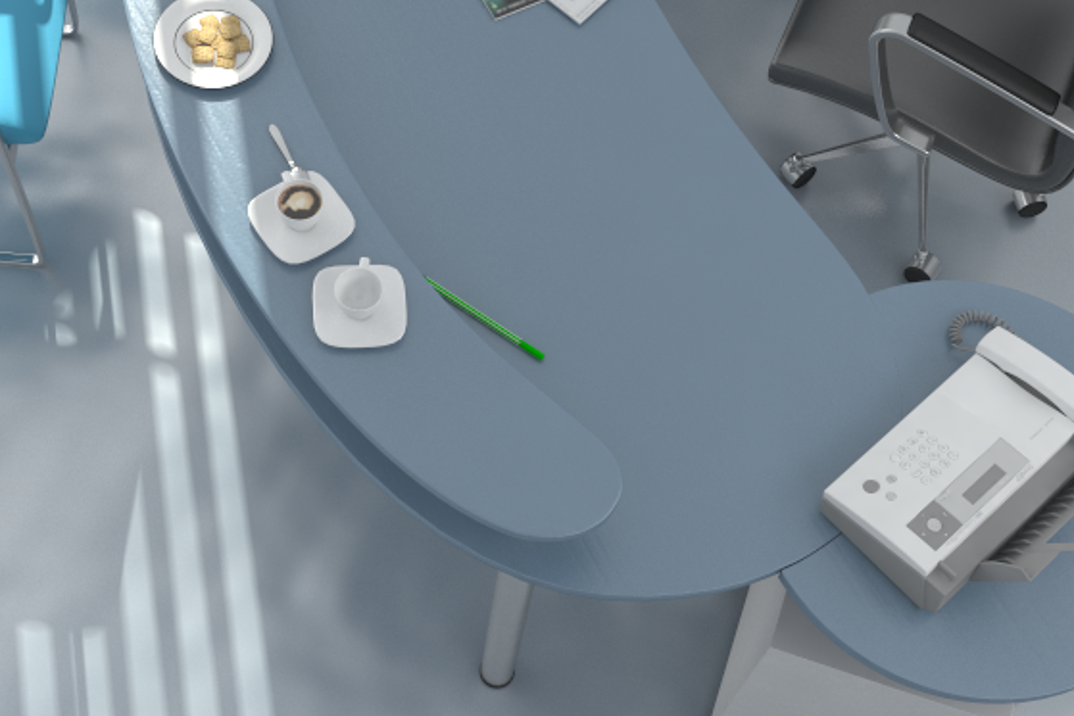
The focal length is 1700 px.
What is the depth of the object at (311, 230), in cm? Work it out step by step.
Opposite edges: (285, 170), (340, 243)
True size ~ 11.9 cm
Size in pixels = sqrt((340 - 285)**2 + (243 - 170)**2) = 91 px
Depth = focal length * true size / size in pixels = 1700 * 11.9 / 91 = 222.3 cm
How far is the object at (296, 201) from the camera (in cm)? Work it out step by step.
Opposite edges: (300, 170), (300, 231)
True size ~ 7.9 cm
Size in pixels = 231 - 170 = 61 px
Depth = focal length * true size / size in pixels = 1700 * 7.9 / 61 = 220.2 cm
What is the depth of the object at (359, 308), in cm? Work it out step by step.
Opposite edges: (312, 302), (405, 302)
True size ~ 12.0 cm
Size in pixels = 405 - 312 = 93 px
Depth = focal length * true size / size in pixels = 1700 * 12.0 / 93 = 219.4 cm
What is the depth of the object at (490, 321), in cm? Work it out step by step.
Opposite edges: (427, 281), (544, 358)
True size ~ 19.3 cm
Size in pixels = sqrt((544 - 427)**2 + (358 - 281)**2) = 140 px
Depth = focal length * true size / size in pixels = 1700 * 19.3 / 140 = 234.4 cm
